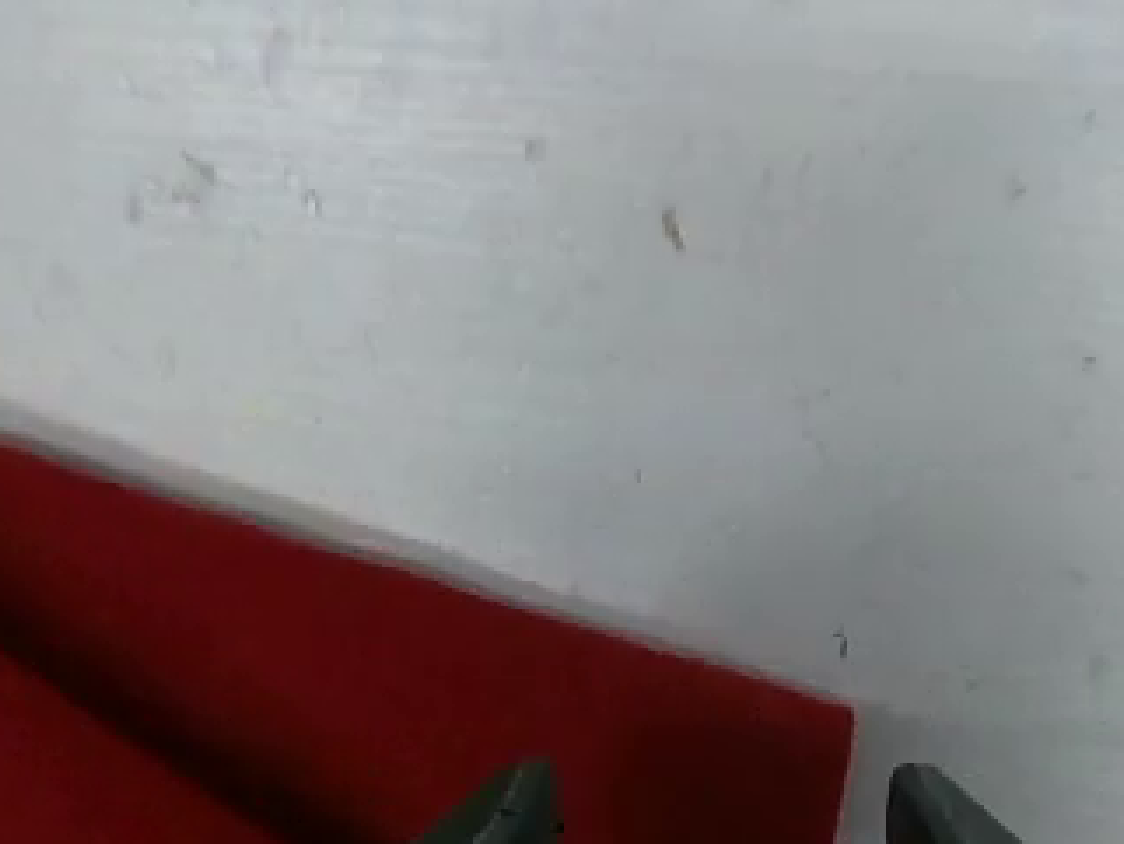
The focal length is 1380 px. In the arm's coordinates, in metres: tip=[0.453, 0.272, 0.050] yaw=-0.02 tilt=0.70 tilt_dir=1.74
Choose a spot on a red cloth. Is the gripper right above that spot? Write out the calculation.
Red cloth: at (674, 786)
Spot straight below the gripper: (749, 741)
Offset right in the picture ≈ -0.009 m
Offset up in the picture ≈ -0.006 m
Picture right, in the arm's axes = (cos(yaw), sin(yaw)) = (cos(-0.02), sin(-0.02)) = (1.000, -0.020)
Picture up, in the arm's axes = (-sin(yaw), cos(yaw)) = (0.020, 1.000)
Move = offset right * picture right + offset up * picture up = -0.009 * (1.000, -0.020) + (-0.006) * (0.020, 1.000) = (-0.009, -0.006) m
New position = tip + move = (0.453, 0.272) + (-0.009, -0.006) = (0.444, 0.266) m
Distance to move = sqrt((-0.009)^2 + (-0.006)^2) = 0.011 m
Lined up (within 0.02 m)? 0.011 < 0.02, so yes
